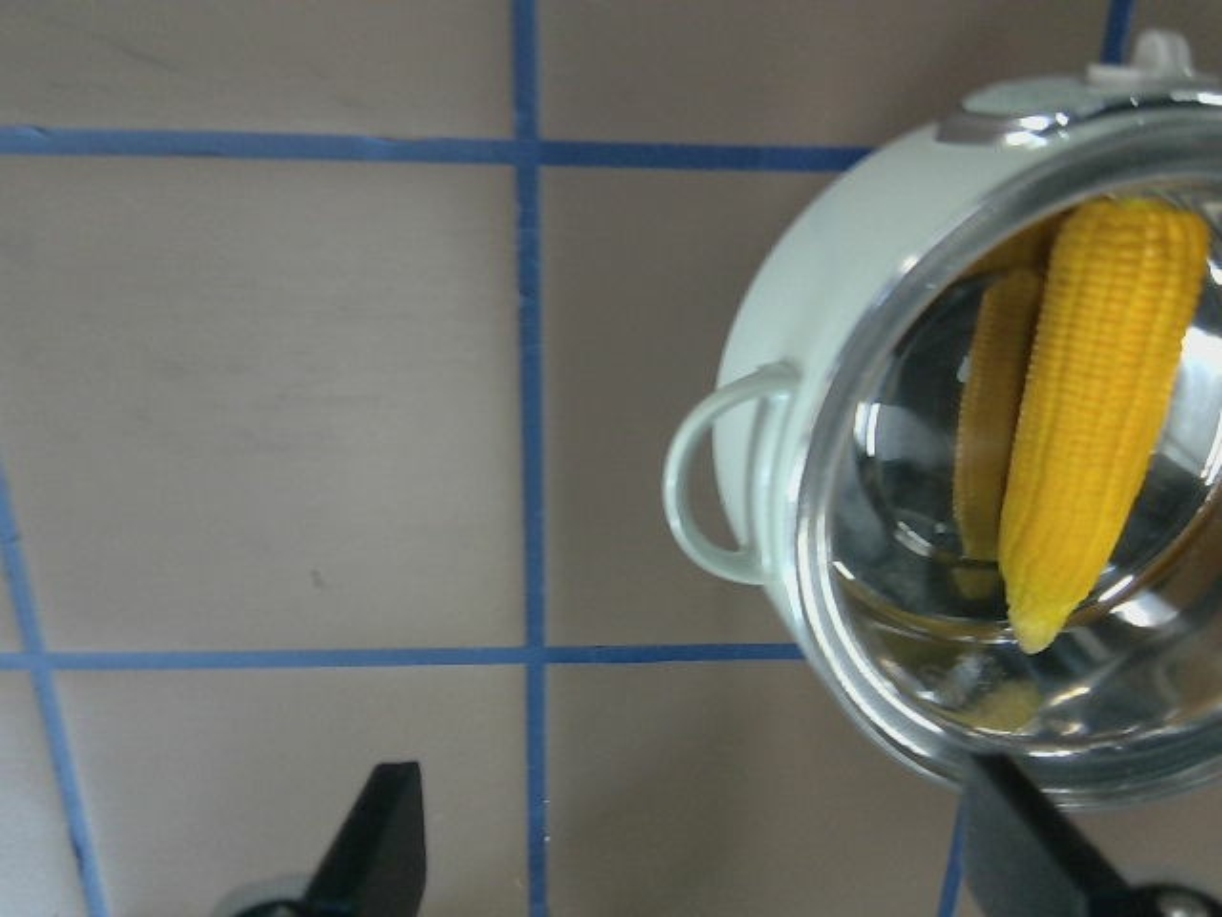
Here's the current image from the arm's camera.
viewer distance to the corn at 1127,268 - 0.287 meters
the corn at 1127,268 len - 0.169 meters
